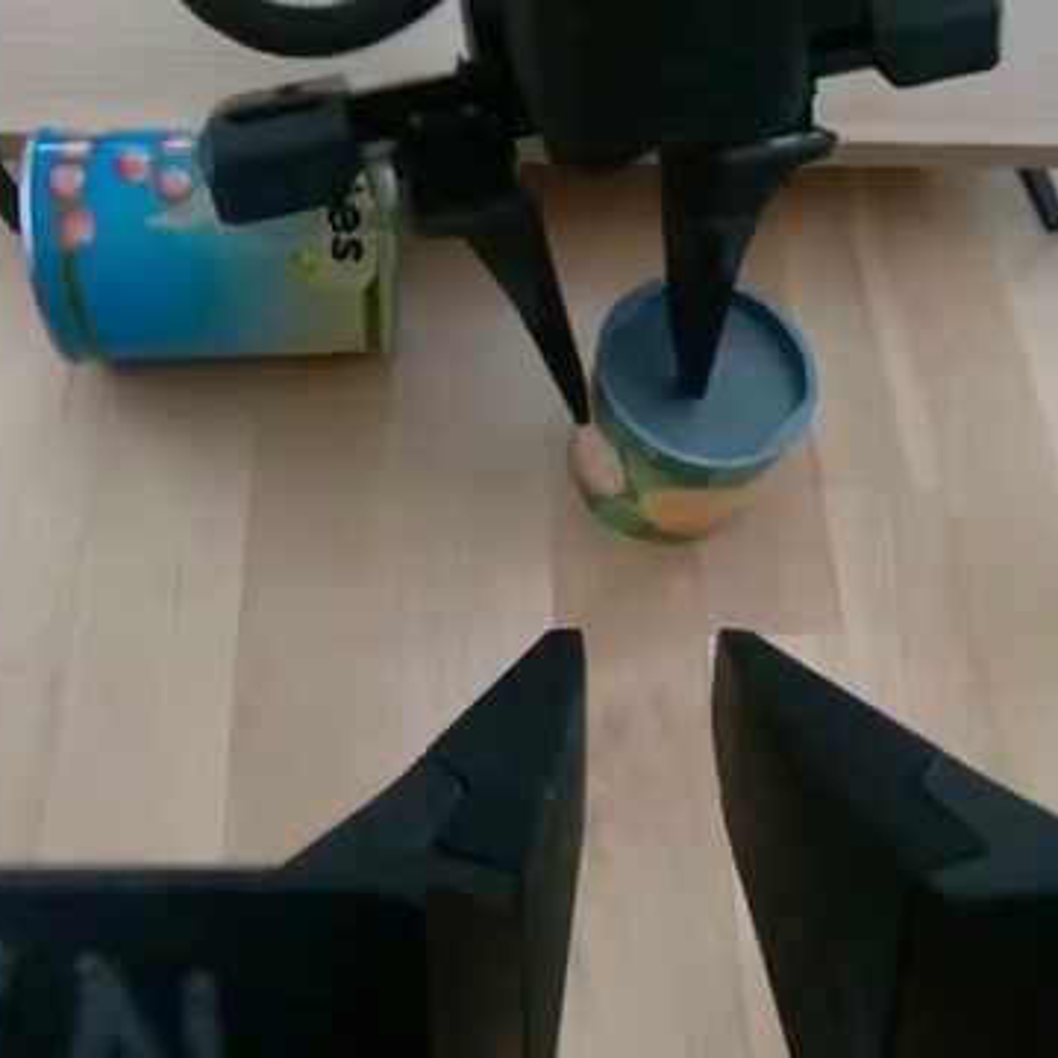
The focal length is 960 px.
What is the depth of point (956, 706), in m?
0.304
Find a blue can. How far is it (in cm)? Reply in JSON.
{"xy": [166, 283], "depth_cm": 26.4}
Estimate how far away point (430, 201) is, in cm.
21.6
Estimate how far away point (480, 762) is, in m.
0.073
